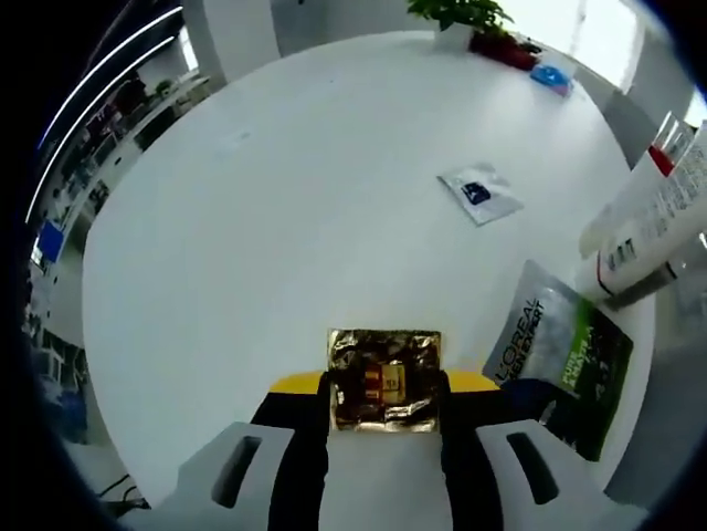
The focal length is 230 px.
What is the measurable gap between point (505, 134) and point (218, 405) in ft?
1.337

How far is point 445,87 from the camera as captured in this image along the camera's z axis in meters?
0.299

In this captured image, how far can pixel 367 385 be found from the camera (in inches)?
4.57

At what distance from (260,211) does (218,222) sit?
0.050 metres

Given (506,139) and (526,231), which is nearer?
(526,231)

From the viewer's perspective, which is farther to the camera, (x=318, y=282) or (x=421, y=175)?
(x=421, y=175)

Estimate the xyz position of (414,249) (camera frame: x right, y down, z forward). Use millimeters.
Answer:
(27, -16, 163)

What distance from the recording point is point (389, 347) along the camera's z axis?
0.121 meters

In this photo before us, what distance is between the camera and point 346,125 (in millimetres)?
240

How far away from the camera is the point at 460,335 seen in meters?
0.136

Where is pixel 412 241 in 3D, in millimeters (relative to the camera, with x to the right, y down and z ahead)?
(26, -22, 165)

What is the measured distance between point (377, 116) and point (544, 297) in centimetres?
26.8

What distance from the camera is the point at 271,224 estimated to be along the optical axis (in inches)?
7.10

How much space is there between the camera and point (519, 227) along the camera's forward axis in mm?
168

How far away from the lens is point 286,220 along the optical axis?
180 mm

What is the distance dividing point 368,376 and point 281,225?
0.443 feet

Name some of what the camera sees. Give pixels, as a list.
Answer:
- white tubes (652, 221)
